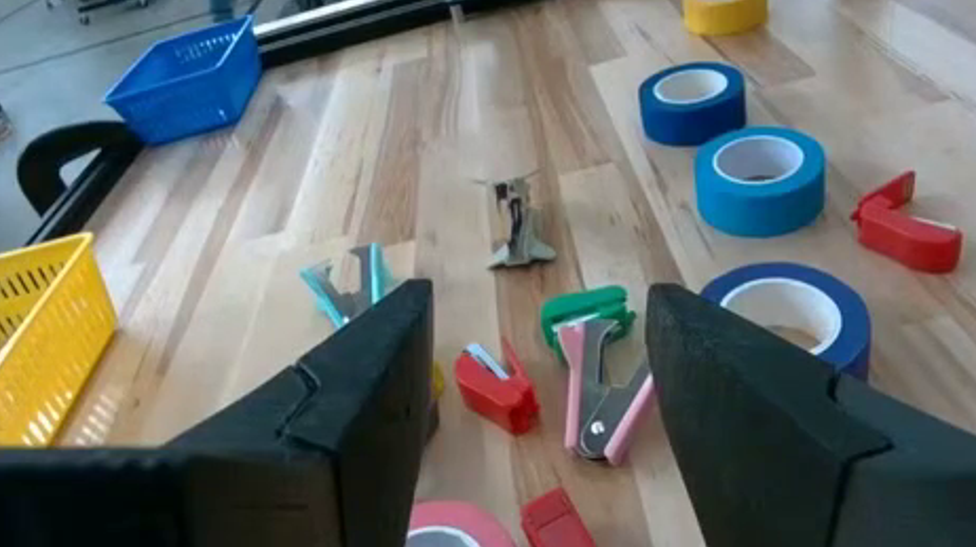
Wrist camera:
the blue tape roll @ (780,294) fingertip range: 19.1 centimetres.
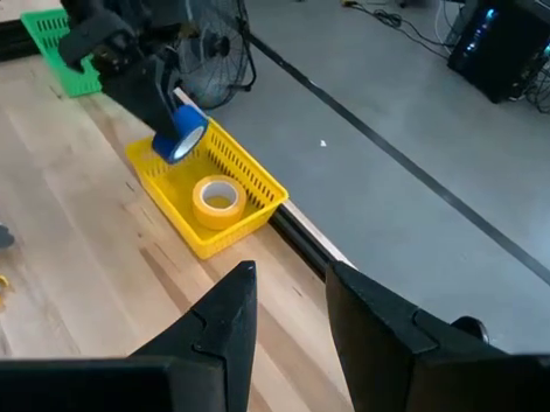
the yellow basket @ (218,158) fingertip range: 37.0 centimetres.
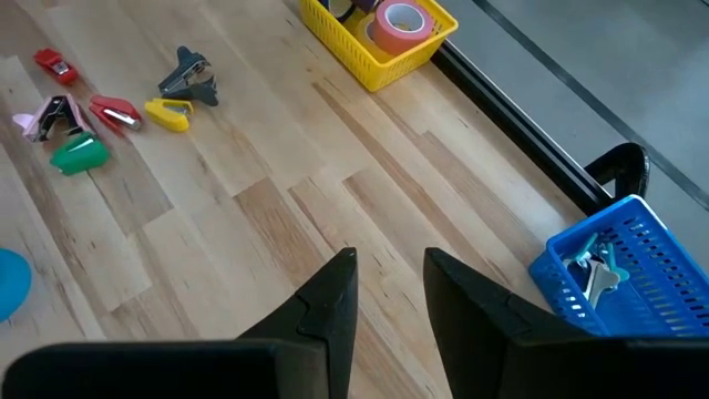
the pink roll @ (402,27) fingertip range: 32.9 centimetres.
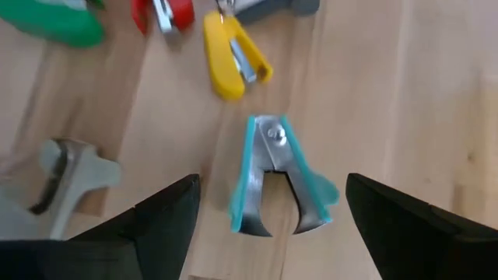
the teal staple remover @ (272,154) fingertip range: 1.3 centimetres.
